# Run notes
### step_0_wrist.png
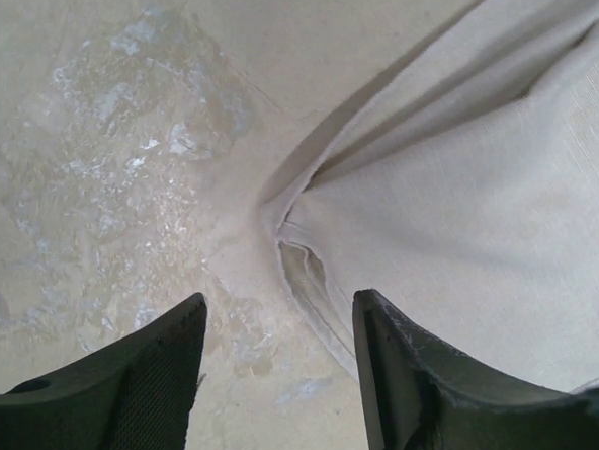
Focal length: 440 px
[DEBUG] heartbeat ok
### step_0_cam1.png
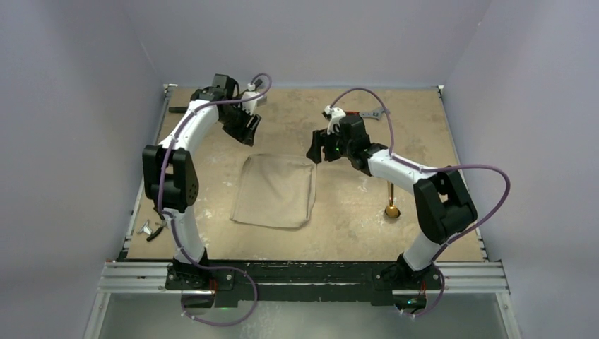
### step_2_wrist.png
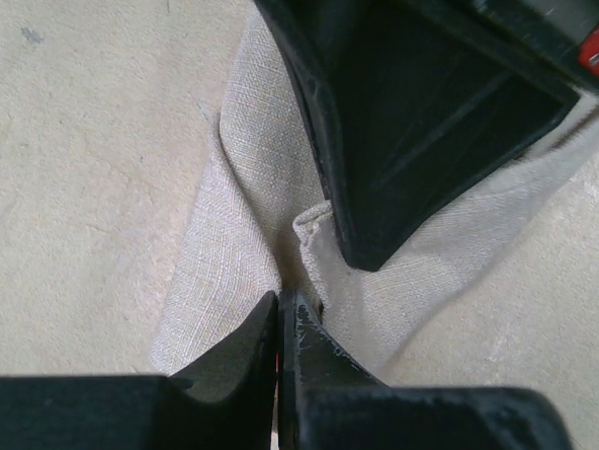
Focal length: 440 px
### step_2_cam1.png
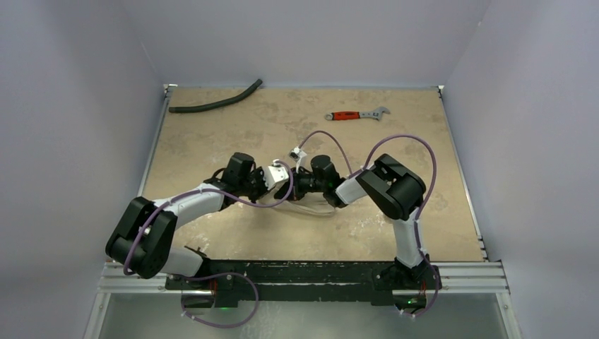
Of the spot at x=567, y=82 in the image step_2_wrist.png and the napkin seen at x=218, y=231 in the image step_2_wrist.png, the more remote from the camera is the napkin seen at x=218, y=231 in the image step_2_wrist.png.
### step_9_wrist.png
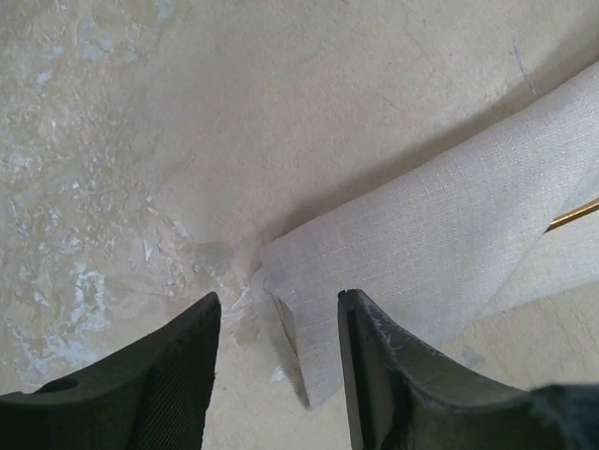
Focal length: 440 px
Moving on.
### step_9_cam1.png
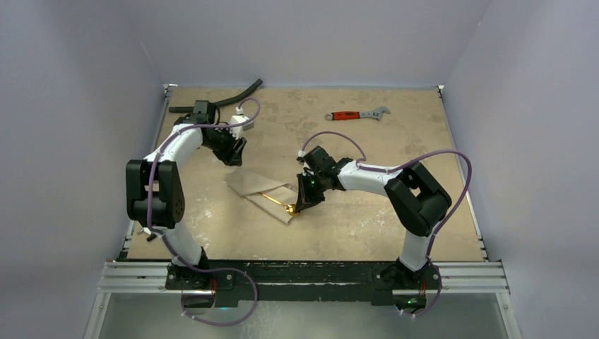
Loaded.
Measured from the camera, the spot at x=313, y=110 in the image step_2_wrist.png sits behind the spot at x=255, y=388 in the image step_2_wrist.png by 2.5 centimetres.
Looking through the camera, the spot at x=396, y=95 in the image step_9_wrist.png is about 20.3 centimetres away.
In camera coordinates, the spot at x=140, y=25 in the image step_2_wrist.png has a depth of 17.7 centimetres.
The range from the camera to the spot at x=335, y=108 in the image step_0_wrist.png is 23.0 centimetres.
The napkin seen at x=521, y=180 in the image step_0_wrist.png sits 25.5 centimetres from the camera.
